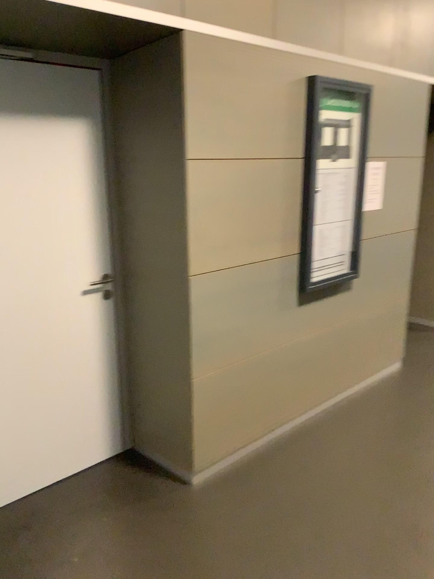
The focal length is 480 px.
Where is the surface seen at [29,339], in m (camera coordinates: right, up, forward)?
(-0.87, -0.26, 2.24)

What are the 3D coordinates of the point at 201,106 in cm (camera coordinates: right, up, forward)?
(-6, 75, 204)

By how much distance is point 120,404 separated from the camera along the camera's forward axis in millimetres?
2629

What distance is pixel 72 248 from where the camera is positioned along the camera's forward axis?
2299 millimetres

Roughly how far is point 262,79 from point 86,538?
2206 mm

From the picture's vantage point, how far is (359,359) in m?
3.32

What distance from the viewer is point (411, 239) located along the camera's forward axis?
3.25 m

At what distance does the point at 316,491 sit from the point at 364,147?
1878 millimetres

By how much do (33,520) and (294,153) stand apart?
2131 mm

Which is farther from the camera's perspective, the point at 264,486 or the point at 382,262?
the point at 382,262

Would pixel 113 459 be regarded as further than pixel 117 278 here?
Yes

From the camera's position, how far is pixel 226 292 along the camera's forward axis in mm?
2375

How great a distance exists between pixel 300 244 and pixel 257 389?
2.73 feet

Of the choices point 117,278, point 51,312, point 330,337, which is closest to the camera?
point 51,312

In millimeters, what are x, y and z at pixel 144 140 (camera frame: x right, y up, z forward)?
(-333, 667, 2250)

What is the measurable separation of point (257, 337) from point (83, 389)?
942mm

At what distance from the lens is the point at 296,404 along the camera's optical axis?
299 cm

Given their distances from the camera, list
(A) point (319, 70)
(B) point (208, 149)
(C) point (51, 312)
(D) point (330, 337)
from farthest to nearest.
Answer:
(D) point (330, 337) → (A) point (319, 70) → (C) point (51, 312) → (B) point (208, 149)

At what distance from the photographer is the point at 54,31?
1793 millimetres

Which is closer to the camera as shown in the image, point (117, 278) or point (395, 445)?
point (117, 278)

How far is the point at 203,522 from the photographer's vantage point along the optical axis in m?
2.17

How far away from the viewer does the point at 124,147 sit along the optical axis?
7.45ft

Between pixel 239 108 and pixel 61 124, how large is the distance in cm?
81
